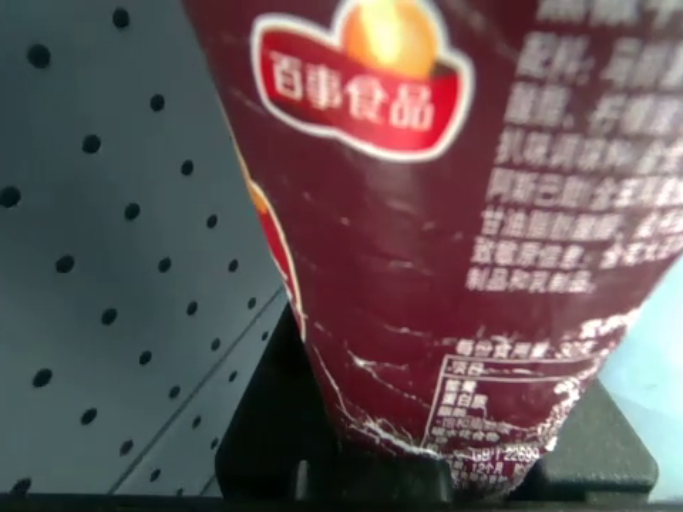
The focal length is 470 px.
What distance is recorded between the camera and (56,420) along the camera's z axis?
148mm

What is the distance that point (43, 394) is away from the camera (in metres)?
0.14

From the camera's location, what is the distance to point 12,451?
0.14 m

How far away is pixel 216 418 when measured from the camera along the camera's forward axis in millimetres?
223

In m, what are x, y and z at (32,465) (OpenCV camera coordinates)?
(-0.094, 0.064, 0.145)

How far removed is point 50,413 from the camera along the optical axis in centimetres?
14.6

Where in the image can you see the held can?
(485, 214)

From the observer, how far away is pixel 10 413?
135 mm

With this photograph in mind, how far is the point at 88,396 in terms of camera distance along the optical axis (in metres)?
0.16

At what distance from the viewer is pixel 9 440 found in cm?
13.7

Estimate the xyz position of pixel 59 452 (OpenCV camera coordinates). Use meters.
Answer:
(-0.090, 0.063, 0.152)
